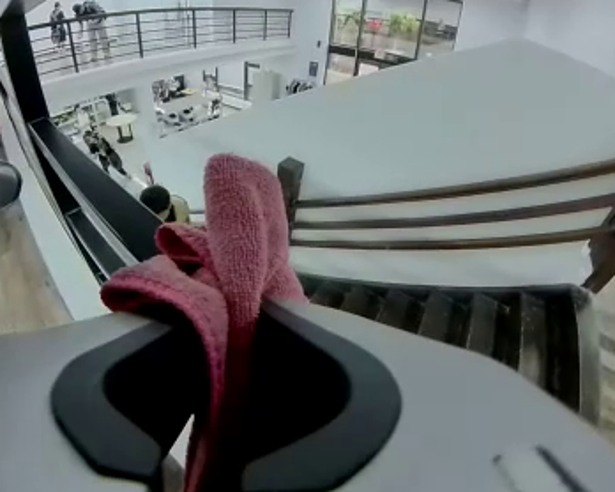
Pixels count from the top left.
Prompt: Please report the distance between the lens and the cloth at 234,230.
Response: 0.09 m

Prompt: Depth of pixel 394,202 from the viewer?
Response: 1.46 m

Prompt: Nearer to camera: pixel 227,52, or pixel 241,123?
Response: pixel 241,123

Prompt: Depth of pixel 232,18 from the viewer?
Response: 3.98 m

